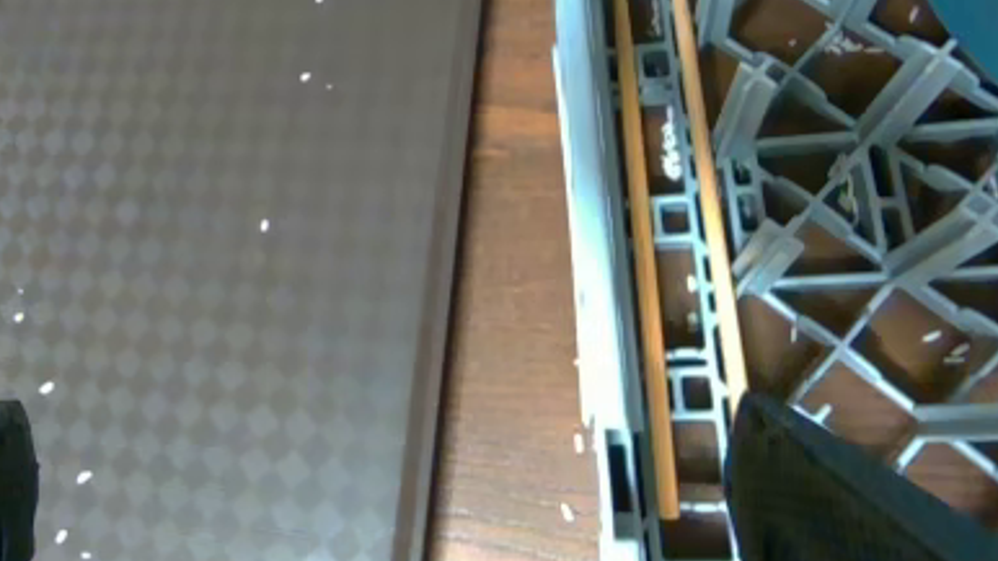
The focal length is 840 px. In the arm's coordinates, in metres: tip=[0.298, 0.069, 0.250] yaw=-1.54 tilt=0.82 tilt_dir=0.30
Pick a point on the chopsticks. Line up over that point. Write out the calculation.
Chopsticks: pixel (709, 192)
Where the gripper would land: (565, 469)
Error right in the picture ≈ 0.064 m
Error up in the picture ≈ 0.100 m
Picture right, in the arm's axes = (cos(yaw), sin(yaw)) = (cos(-1.54), sin(-1.54)) = (0.031, -1.000)
Picture up, in the arm's axes = (-sin(yaw), cos(yaw)) = (1.000, 0.031)
Move = error right × picture right + error up × picture up = 0.064 × (0.031, -1.000) + 0.100 × (1.000, 0.031) = (0.102, -0.061) m
Target = tip + move = (0.298, 0.069) + (0.102, -0.061) = (0.400, 0.008) m
Distance to move = √(0.102² + (-0.061)²) = 0.119 m
Lined up already (within 0.02 m)? 0.119 ≥ 0.02, so no
